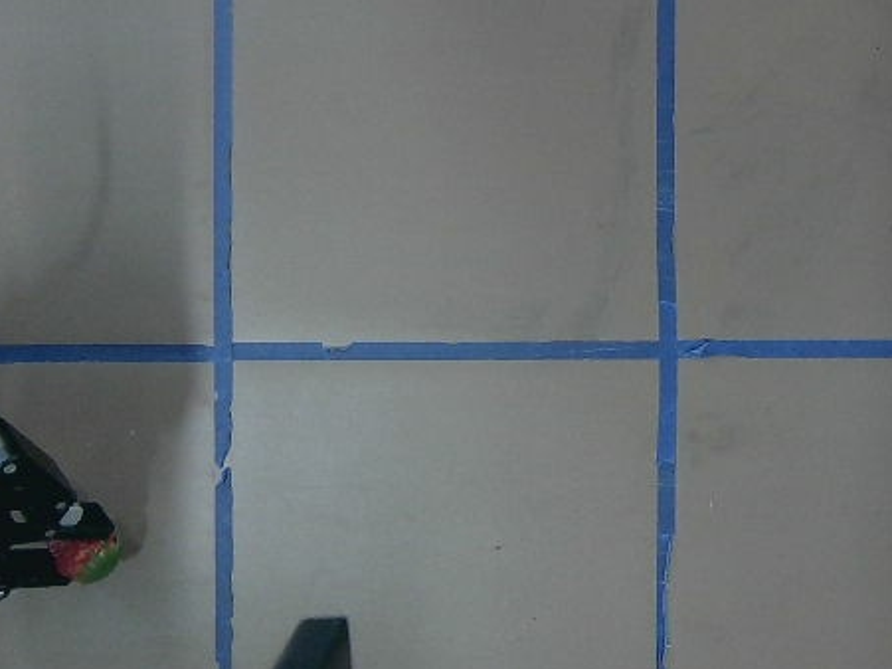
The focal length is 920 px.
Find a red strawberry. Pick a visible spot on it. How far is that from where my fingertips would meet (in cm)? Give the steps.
Where the fingertips would meet: pixel (624, 634), depth ≈ 16.0 cm
Red strawberry: pixel (84, 563), depth ≈ 45.1 cm
Ahead = object depth - fingertip depth = 45.1 - 16.0 = 29.1 cm
Right of the fingertips ≈ -24.4 cm
Down from the fingertips ≈ 7.0 cm
Straight-line distance = √(ahead² + right² + down²) = √(29.1² + (-24.4)² + 7.0²) = 38.6 cm
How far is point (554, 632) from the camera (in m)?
0.504
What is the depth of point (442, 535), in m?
0.504
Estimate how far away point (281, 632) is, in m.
0.505
